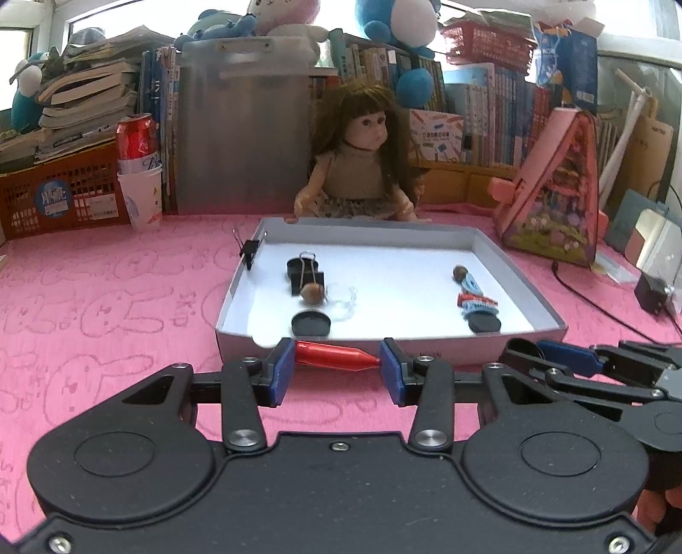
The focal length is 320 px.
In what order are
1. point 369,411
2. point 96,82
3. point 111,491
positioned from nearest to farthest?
1. point 111,491
2. point 369,411
3. point 96,82

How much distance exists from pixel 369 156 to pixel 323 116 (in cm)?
9.3

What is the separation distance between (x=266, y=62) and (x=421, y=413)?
553mm

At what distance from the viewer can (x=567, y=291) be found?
0.357 metres

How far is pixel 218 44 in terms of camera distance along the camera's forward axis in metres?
0.411

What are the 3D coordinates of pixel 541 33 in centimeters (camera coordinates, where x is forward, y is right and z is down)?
(51.1, 50.9, -59.4)

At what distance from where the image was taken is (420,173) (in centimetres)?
56.3

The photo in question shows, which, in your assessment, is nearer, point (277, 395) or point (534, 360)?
point (277, 395)

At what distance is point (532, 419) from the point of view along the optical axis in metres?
0.059

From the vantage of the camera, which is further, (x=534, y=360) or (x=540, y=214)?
(x=540, y=214)

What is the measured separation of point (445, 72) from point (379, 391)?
2.295 ft

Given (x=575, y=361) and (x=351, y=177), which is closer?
(x=575, y=361)

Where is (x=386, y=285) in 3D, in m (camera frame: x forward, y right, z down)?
(0.343, 0.051, 0.018)

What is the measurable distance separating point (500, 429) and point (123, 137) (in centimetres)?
50.6

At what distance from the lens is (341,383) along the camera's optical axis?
22.2cm

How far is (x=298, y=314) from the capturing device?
0.275 meters

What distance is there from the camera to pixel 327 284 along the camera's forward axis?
13.20 inches

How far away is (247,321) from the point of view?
26.6cm

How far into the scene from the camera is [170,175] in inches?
18.58

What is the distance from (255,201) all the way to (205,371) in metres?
0.361

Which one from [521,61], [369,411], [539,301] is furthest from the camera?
[521,61]

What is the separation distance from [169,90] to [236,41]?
0.139 meters

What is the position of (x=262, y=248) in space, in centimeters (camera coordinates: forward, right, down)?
(39.0, -9.7, -2.6)
